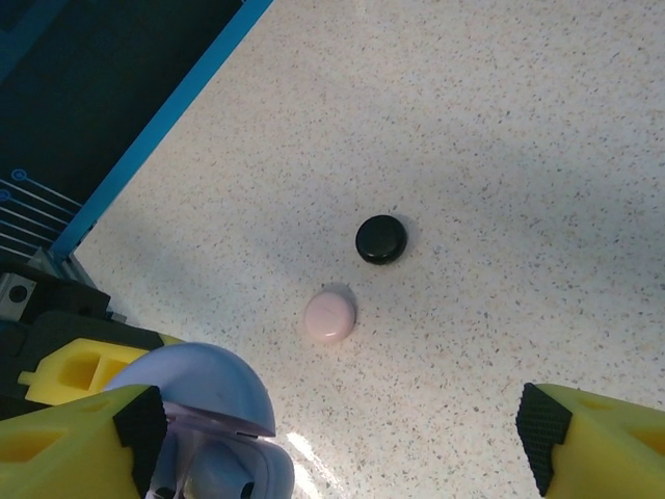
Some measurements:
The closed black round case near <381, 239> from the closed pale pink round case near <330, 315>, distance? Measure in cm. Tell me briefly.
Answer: Roughly 8.4 centimetres.
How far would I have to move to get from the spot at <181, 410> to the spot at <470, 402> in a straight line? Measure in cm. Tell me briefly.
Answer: That's roughly 27.6 centimetres.
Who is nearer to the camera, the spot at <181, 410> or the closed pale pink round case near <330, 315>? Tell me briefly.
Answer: the spot at <181, 410>
